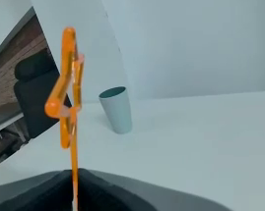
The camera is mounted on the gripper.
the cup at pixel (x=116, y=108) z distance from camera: 0.387 m
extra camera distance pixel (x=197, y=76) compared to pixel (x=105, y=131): 0.208 m
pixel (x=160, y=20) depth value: 0.610 m
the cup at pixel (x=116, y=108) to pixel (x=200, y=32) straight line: 0.476 m
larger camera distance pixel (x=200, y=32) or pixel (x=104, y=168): pixel (x=200, y=32)
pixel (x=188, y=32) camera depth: 0.598 m
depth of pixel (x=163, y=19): 0.604 m
